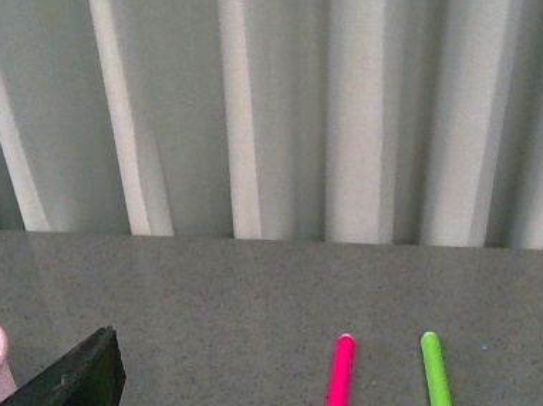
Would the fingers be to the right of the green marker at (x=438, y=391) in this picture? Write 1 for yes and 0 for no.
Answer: 0
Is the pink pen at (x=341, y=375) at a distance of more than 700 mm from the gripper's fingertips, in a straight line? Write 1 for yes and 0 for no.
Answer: 0
